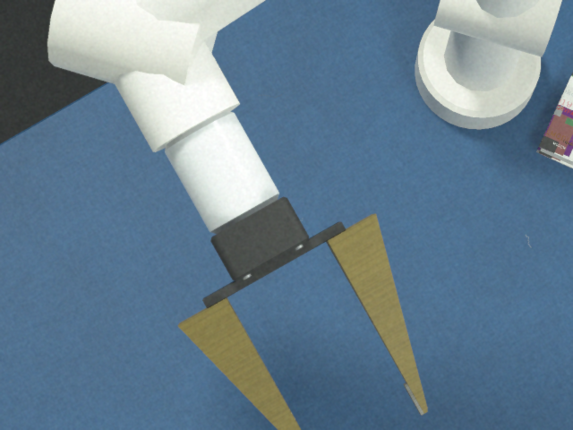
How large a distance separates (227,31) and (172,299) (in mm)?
233

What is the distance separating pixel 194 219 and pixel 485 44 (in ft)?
0.895

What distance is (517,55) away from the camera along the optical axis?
123.8 cm

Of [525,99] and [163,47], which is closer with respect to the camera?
[163,47]

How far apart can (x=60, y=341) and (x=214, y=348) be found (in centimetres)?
36.0

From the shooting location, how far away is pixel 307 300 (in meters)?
1.266

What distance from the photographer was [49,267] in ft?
4.168

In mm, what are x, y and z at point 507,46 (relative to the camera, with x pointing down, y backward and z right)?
(-123, -1170, 161)

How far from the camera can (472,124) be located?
1.296m

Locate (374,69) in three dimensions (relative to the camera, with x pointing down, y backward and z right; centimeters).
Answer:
(-12.0, -132.4, 7.3)

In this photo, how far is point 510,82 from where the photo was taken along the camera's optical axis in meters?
1.284

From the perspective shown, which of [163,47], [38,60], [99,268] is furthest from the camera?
[38,60]

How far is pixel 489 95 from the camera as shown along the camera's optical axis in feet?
4.203

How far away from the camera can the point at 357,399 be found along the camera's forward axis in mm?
1243

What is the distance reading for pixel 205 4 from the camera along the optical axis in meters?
0.882

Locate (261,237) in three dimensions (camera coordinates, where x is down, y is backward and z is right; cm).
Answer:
(1.3, -90.5, -1.4)

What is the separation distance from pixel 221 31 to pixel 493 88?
23.1 centimetres

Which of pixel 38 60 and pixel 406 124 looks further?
pixel 38 60

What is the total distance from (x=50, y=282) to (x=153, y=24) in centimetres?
42.1

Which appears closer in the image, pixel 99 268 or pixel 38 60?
pixel 99 268

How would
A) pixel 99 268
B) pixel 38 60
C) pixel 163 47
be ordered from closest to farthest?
pixel 163 47 → pixel 99 268 → pixel 38 60

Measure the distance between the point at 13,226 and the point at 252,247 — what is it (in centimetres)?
42.4

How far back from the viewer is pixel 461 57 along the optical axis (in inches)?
48.80
